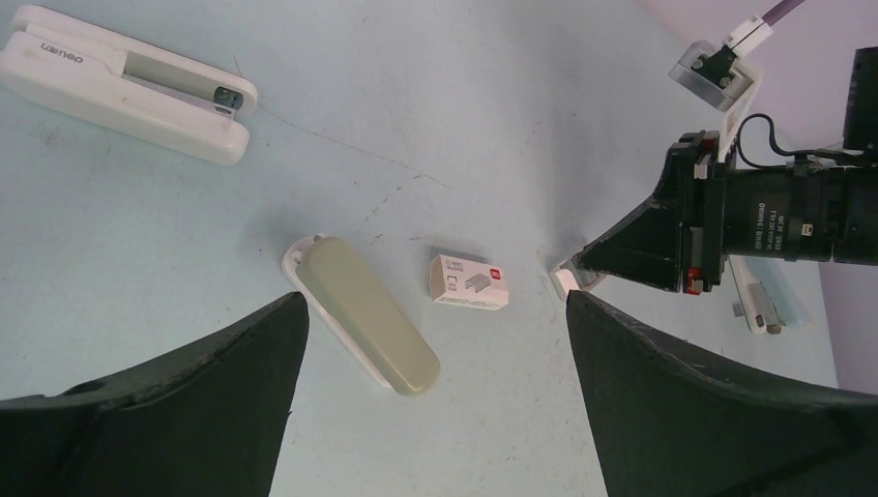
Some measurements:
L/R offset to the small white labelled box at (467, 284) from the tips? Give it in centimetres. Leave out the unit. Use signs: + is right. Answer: 2.0
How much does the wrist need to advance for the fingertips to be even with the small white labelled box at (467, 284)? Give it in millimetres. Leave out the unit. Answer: 93
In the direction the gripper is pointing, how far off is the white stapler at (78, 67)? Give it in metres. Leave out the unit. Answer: 0.114
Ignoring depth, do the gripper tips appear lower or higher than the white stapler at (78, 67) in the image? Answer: lower
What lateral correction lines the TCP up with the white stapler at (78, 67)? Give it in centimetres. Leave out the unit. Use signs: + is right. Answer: -16.7
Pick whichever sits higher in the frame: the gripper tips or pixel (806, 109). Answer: pixel (806, 109)
